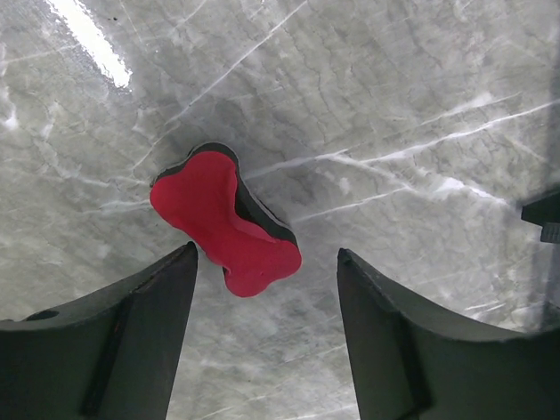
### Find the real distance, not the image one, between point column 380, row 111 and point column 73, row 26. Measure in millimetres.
roughly 122 millimetres

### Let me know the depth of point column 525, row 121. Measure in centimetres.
About 16.8 centimetres.

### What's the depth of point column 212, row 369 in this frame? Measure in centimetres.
21.6 centimetres, roughly.

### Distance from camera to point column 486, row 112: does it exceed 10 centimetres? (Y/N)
Y

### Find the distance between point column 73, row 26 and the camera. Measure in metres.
0.120 metres.

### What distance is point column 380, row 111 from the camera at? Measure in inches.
Point column 380, row 111 sits about 6.0 inches away.

